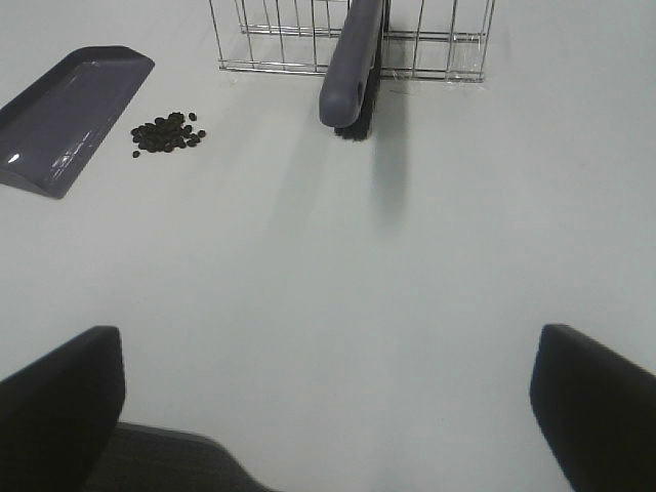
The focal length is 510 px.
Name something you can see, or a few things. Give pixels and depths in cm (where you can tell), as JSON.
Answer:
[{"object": "wire rack", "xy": [277, 40]}, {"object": "beans", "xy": [167, 132], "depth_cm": 51.8}]

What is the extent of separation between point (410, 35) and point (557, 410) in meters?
0.578

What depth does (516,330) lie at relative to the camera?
371mm

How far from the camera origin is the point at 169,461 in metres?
0.324

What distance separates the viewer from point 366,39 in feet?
1.230

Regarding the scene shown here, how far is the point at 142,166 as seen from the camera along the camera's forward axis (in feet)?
1.608

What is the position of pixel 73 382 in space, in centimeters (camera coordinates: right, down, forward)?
(-4.8, 2.9, 9.7)

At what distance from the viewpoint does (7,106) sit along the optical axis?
0.539 metres

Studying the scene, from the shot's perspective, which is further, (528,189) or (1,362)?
(528,189)

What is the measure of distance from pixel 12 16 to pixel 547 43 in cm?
67.0

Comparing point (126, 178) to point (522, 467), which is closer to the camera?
point (522, 467)

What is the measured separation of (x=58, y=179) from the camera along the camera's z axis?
1.581 ft

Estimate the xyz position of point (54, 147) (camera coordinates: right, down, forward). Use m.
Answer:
(-0.269, -0.080, 0.509)

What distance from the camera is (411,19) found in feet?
2.111

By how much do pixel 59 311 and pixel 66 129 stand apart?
218 mm

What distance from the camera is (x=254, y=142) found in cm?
50.6

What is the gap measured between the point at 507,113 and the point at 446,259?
0.200 m

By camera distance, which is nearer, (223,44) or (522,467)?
(522,467)
